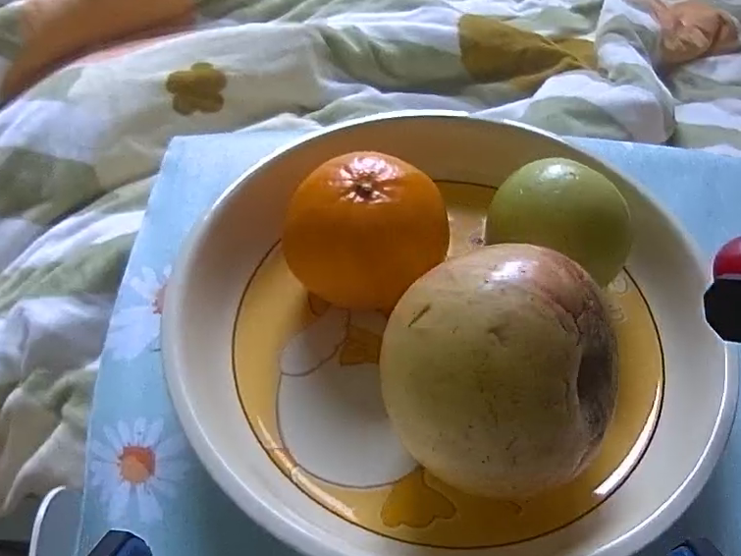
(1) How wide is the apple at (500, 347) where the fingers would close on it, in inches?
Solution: Maybe 2.4 inches.
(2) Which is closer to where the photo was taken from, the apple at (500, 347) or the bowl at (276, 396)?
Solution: That would be the apple.
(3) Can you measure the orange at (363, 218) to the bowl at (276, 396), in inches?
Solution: Around 2.6 inches.
